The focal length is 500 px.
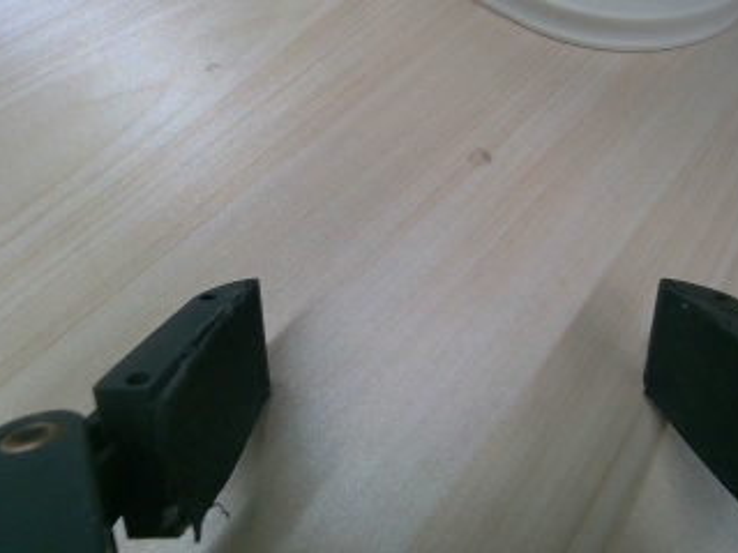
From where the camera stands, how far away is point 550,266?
0.114 meters

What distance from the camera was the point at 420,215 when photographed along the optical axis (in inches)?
4.86

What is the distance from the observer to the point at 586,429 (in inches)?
3.76

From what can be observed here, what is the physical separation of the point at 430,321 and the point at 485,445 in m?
0.028

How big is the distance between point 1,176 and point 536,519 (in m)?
0.154

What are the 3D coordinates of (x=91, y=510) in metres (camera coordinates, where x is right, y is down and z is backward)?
(-0.024, 0.020, -0.045)

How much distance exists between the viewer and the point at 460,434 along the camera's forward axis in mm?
97

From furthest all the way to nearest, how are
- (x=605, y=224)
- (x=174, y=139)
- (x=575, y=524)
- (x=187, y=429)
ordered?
1. (x=174, y=139)
2. (x=605, y=224)
3. (x=575, y=524)
4. (x=187, y=429)

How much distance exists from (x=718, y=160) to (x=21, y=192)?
0.184 metres

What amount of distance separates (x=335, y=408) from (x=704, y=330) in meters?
0.067

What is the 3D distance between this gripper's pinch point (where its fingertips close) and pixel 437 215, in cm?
2.5

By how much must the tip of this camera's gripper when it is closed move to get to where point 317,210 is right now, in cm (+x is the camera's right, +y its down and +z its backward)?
(-3.2, -2.3, -1.5)

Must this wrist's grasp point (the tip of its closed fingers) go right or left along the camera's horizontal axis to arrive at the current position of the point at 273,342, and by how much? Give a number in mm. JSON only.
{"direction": "left", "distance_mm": 40}

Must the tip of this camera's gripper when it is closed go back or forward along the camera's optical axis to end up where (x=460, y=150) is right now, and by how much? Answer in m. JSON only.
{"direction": "forward", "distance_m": 0.021}

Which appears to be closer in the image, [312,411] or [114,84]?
[312,411]

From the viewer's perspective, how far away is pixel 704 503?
8.8 cm

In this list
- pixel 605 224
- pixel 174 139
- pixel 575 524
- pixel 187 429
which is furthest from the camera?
pixel 174 139

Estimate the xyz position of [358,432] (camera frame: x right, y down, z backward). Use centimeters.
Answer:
(-0.2, 3.1, -9.8)

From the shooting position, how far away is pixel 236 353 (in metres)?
0.077

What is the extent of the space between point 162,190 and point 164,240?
0.016m

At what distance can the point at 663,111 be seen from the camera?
0.445 ft

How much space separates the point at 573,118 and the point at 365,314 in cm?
8.3

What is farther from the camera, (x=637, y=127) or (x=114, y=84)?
(x=114, y=84)

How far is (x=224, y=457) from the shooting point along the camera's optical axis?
0.235 ft

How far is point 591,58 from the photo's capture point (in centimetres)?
14.8

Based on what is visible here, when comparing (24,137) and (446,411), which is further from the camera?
(24,137)

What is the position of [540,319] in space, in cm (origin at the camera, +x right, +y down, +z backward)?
(3.8, 0.9, -10.8)
